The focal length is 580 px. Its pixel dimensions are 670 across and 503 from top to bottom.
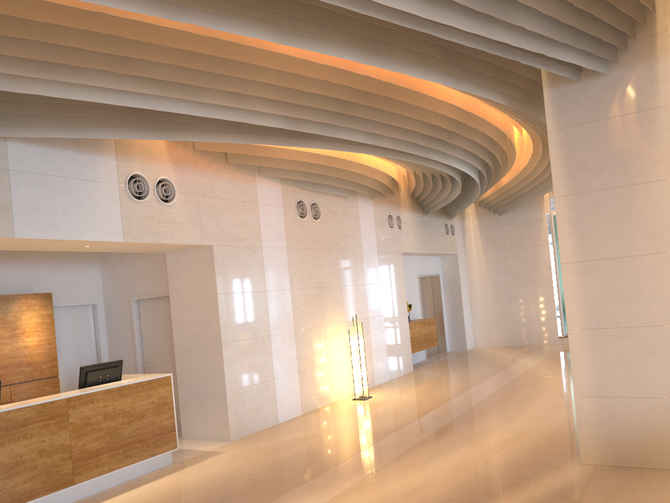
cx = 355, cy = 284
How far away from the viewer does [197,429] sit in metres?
7.92

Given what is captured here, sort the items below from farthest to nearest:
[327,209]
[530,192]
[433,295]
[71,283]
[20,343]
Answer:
[433,295], [530,192], [327,209], [71,283], [20,343]

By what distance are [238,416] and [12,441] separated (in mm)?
2994

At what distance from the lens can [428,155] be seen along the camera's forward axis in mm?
7772

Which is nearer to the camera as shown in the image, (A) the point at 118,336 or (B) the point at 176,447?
(B) the point at 176,447

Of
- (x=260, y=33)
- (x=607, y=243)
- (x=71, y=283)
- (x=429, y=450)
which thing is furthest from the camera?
(x=71, y=283)

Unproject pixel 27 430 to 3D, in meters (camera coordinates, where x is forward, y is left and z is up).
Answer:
(5.36, 3.03, -1.34)

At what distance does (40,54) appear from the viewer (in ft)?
13.7

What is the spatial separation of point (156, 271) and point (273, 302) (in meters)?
1.75

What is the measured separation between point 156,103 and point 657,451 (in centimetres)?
529

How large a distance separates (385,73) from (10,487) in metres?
5.29

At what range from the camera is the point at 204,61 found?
15.9 ft

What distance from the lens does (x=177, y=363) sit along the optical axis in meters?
8.07

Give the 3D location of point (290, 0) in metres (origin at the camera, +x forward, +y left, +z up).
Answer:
(3.87, 0.43, 1.90)

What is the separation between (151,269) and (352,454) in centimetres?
421

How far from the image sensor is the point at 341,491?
17.3ft

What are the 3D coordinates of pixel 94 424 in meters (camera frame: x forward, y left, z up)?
(5.95, 2.67, -1.43)

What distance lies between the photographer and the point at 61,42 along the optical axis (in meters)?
4.15

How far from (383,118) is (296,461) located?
394 centimetres

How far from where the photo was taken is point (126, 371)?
29.2 ft

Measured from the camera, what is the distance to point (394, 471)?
571 centimetres

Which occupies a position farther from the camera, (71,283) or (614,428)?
(71,283)

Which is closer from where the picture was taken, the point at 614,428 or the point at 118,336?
the point at 614,428
